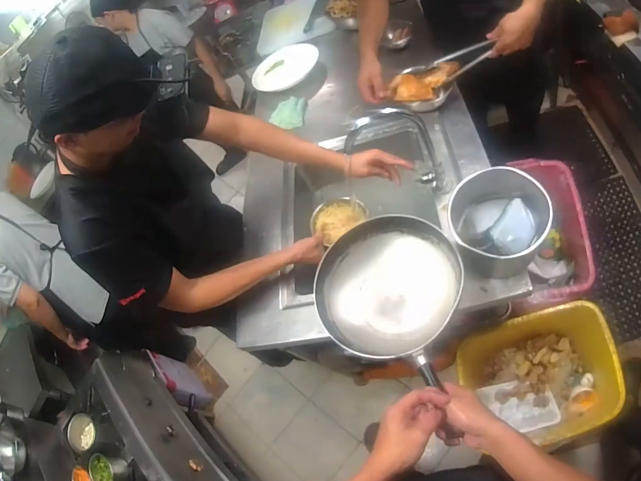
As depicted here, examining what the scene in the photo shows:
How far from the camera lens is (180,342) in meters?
1.911

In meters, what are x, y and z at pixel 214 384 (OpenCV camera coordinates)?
(-0.554, 0.743, 1.858)

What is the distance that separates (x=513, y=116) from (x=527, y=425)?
134.7 centimetres

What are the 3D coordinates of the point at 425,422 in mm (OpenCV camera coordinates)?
(140, 259, 492)

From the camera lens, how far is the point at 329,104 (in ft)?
3.909

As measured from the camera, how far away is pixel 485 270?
73.6cm

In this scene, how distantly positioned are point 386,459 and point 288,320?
1.534 feet

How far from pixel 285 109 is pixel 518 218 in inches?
32.28

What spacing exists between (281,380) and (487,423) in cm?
133.0

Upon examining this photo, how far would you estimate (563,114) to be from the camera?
5.699 feet

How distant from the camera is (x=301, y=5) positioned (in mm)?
1542

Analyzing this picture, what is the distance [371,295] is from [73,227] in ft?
1.976

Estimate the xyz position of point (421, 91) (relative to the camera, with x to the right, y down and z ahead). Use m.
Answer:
(0.257, -0.385, 0.933)

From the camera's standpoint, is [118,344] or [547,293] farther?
[118,344]

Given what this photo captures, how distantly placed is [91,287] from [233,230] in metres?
0.764

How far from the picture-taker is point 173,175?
0.712m

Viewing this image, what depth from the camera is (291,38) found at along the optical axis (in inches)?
56.36

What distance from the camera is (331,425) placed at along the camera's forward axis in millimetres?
1495

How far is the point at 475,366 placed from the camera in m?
0.980
